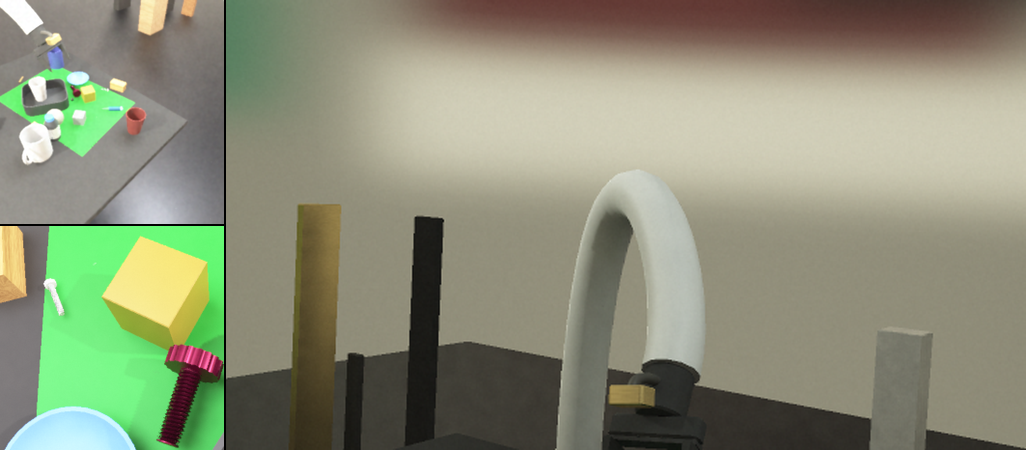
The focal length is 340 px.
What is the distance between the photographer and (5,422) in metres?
0.272

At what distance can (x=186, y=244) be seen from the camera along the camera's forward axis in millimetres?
286

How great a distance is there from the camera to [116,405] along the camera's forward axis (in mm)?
250

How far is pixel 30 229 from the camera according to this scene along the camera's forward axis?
34.0 centimetres

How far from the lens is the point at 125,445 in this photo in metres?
0.221
